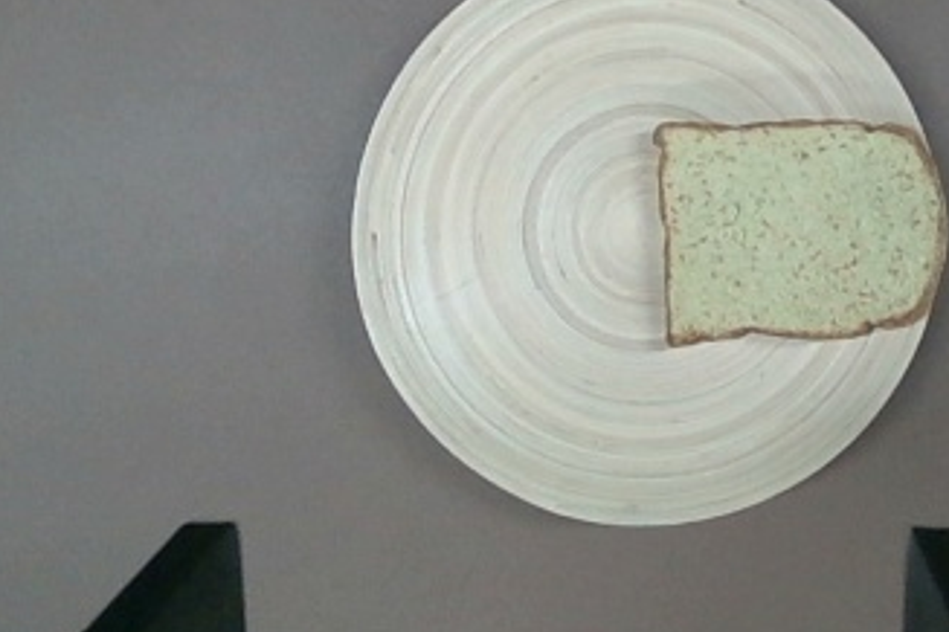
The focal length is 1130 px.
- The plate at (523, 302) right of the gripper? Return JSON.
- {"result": false}
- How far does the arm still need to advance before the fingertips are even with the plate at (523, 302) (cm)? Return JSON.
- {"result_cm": 43.8}
